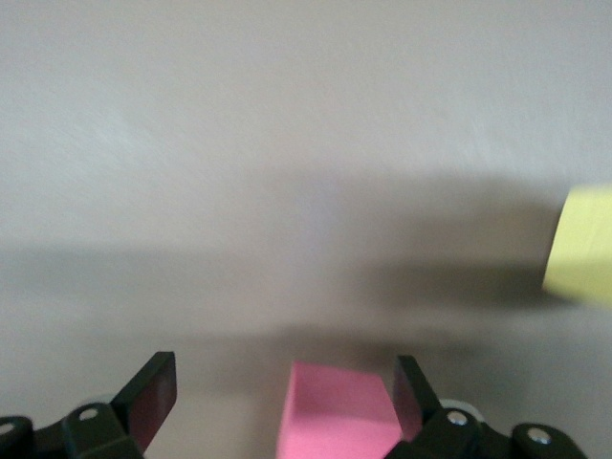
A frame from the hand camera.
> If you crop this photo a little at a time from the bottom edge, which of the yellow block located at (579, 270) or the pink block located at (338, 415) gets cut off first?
The pink block.
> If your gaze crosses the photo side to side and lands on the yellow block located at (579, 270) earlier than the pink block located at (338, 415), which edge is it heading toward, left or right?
Left.
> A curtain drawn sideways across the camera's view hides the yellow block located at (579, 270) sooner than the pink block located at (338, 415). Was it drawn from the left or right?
Right.
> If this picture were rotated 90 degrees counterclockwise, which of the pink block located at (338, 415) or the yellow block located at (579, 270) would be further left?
The yellow block.
